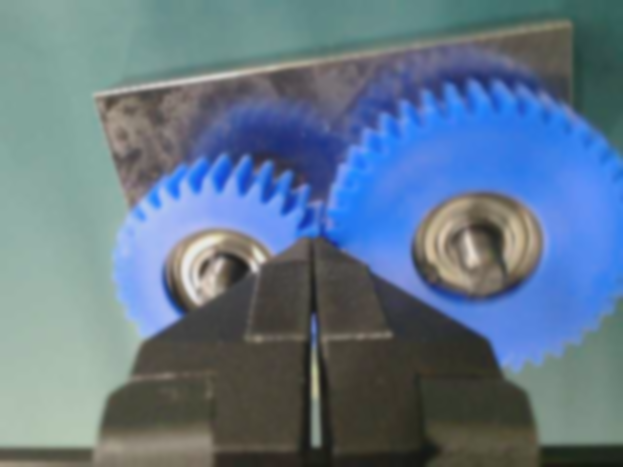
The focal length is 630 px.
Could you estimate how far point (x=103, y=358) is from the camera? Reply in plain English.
I'd say 27.6 cm.
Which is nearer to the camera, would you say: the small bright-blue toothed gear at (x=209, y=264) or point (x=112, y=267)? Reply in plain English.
The small bright-blue toothed gear at (x=209, y=264), I think.
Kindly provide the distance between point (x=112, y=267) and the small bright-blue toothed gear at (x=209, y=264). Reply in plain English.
Straight line: 9.4 cm.
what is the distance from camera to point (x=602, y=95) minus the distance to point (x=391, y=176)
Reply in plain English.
Around 4.3 cm deeper.
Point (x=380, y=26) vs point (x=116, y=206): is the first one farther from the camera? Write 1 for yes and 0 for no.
0
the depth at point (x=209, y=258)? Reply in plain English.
Maybe 17.4 cm.
